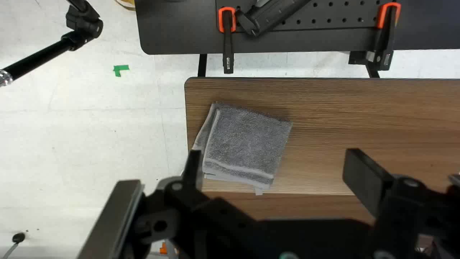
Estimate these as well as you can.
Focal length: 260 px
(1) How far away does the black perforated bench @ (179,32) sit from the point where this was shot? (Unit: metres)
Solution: The black perforated bench @ (179,32) sits about 0.482 metres away.
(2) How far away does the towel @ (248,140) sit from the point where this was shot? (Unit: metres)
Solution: The towel @ (248,140) sits about 0.551 metres away.
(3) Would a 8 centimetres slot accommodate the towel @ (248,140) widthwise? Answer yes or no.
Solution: no
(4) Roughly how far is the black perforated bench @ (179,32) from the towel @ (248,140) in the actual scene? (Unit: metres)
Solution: roughly 0.248 metres
